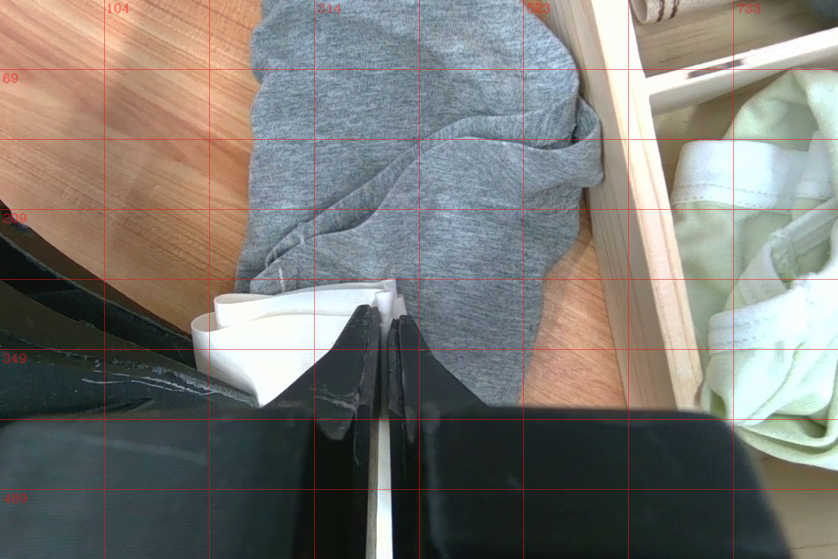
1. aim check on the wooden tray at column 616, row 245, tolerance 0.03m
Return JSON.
{"estimate": false}
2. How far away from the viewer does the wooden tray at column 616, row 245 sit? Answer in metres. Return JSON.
{"estimate_m": 0.131}
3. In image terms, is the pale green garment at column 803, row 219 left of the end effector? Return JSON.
{"estimate": false}
